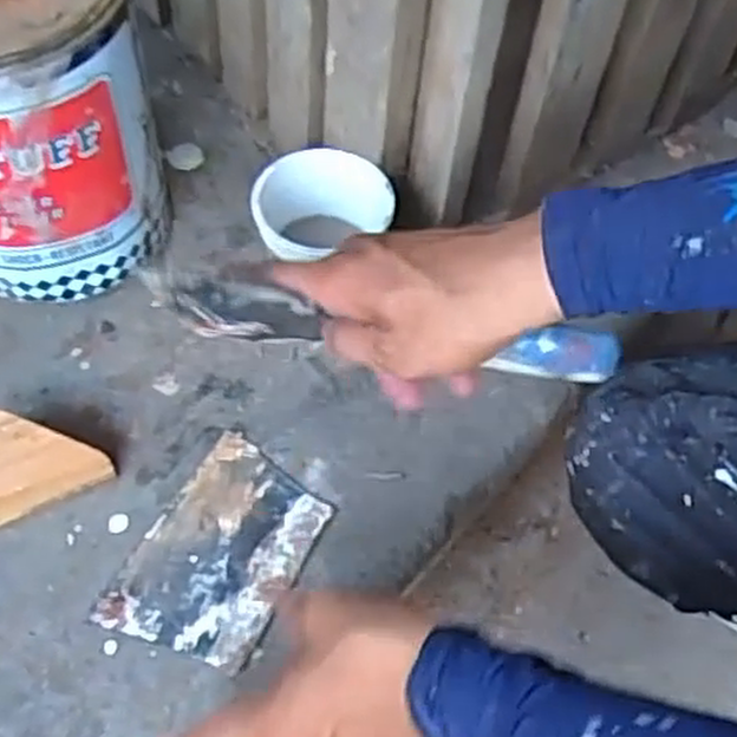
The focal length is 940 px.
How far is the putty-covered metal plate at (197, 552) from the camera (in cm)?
58.8
